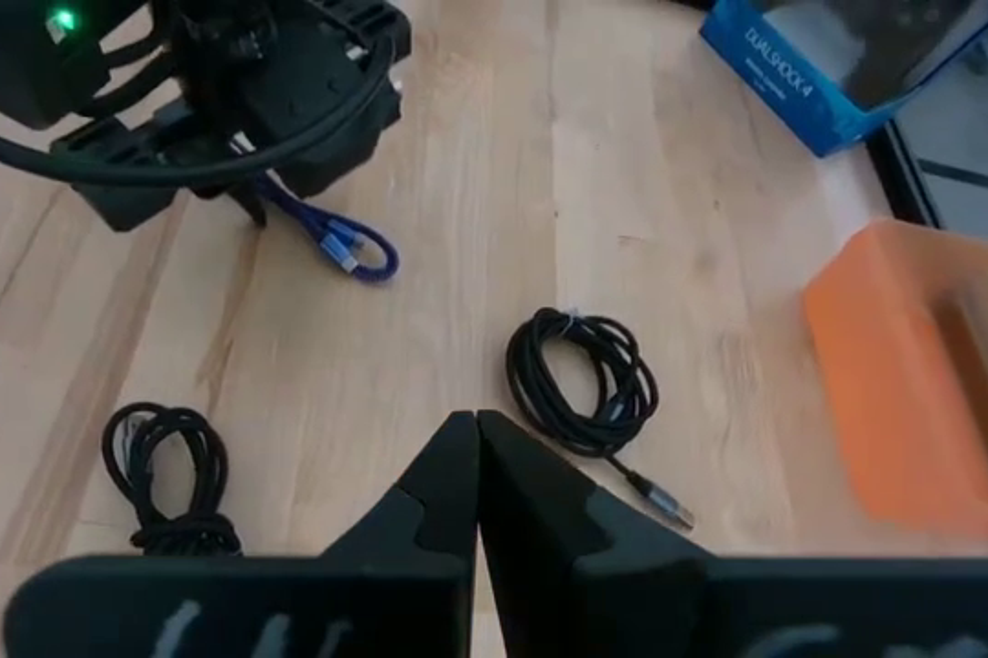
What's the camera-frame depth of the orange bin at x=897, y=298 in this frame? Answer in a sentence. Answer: From where the picture was taken, the orange bin is about 33.7 cm away.
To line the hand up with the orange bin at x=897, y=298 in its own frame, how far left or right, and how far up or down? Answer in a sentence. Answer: The alignment correction needed for the orange bin at x=897, y=298 in the gripper's own frame is 26.6 cm to the right and 4.5 cm down.
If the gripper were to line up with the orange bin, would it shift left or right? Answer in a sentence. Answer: In this image, the orange bin sits on the gripper's right.
